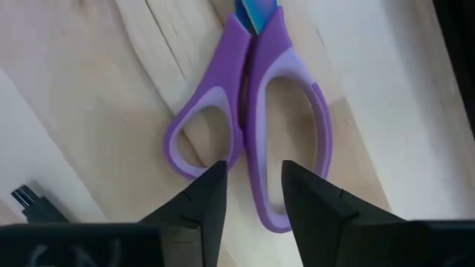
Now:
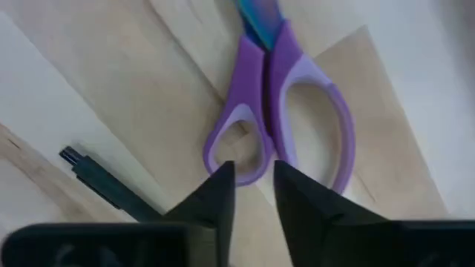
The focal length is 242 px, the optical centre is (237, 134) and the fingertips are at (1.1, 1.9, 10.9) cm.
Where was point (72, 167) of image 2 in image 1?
[23, 210]
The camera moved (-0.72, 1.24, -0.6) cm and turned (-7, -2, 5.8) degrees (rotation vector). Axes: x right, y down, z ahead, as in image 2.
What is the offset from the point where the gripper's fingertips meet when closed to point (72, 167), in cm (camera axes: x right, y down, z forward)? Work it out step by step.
In image 1: (23, 210)
Lens distortion: small
With the camera's turn undone = (23, 210) rotated by (7, 2, -5.8) degrees = (51, 196)
Parallax in y = 196 - 167 = 29 px
Pixels from centre = 196 - 134 = 62 px
Depth = (focal length · move down - pixels from centre · move ahead) / parallax = (242 · 1.24 - 62 · (-0.6)) / 29 = (300.08 - (-37.2)) / 29 = 337.28 / 29 = 11.6 cm
Right of the camera = (x - centre x) · depth / focal length = (72 - 237) · 11.6 / 242 = -7.9 cm
Down from the camera = (y - centre y) · depth / focal length = (167 - 134) · 11.6 / 242 = 1.6 cm
Offset = (right, down, depth) - fingertips = (-7.9, 1.6, 11.6) - (1.1, 1.9, 10.9) = (-9.0, -0.3, 0.7) cm
Between the fingers? no
